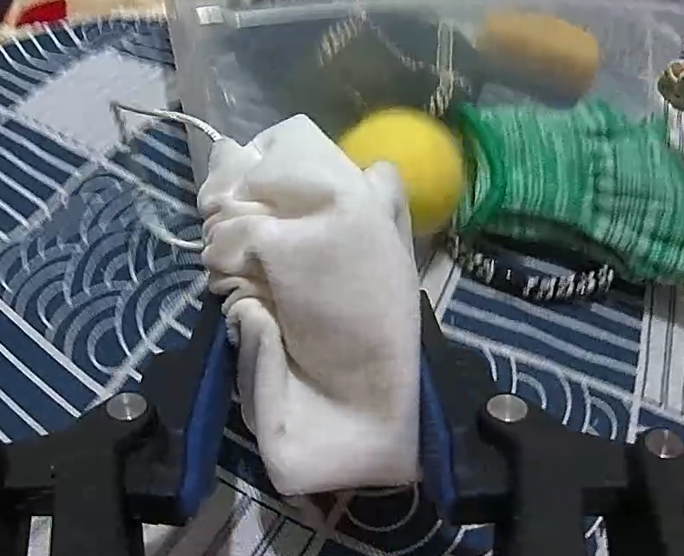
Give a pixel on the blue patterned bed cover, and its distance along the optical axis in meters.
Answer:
(16, 220), 0.178 meters

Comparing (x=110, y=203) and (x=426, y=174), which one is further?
(x=110, y=203)

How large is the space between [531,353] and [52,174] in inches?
7.61

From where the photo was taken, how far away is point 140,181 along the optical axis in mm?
197

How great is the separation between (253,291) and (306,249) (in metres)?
0.015

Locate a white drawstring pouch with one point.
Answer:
(328, 290)

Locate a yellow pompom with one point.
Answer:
(406, 168)

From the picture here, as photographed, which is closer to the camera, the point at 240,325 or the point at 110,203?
the point at 240,325

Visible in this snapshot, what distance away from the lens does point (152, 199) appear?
0.192 meters

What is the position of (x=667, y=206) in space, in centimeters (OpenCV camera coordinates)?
(11.2, -1.9, 15.8)

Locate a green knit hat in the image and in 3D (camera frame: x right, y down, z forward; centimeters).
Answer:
(580, 186), at (8.5, -3.0, 17.5)

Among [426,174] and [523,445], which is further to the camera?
[426,174]

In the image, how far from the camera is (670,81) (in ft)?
0.613

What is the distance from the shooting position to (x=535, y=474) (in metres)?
0.069

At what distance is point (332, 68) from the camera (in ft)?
0.542

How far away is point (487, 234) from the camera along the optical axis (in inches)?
7.27

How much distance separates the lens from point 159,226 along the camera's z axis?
0.603 ft

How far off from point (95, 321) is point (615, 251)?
0.568 feet

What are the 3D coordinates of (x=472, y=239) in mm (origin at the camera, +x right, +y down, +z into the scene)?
(45, -12, 181)

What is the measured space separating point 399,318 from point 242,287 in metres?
0.032

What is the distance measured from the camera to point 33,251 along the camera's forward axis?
17.0 cm
